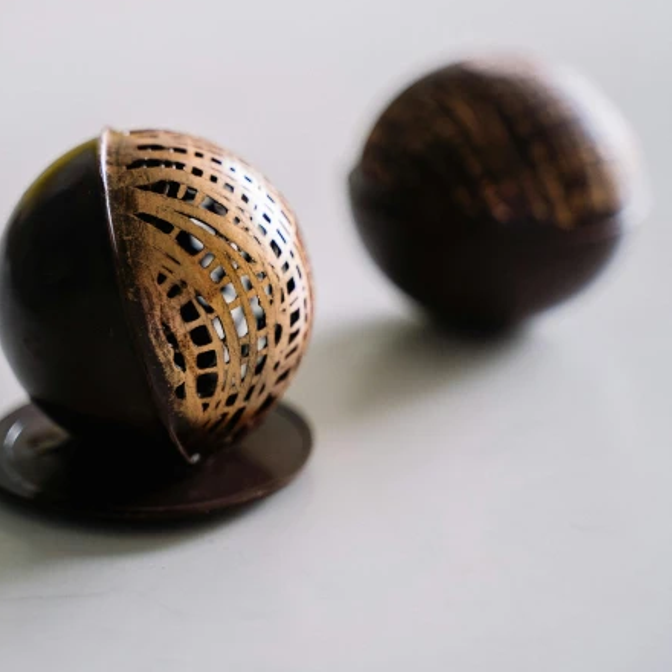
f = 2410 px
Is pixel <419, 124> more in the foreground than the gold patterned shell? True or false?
False
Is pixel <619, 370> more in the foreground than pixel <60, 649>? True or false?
False
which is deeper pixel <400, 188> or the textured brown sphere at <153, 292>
Pixel <400, 188>
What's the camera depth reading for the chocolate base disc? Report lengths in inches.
12.0 inches
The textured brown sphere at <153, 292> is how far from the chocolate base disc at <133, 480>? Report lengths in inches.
1.2 inches
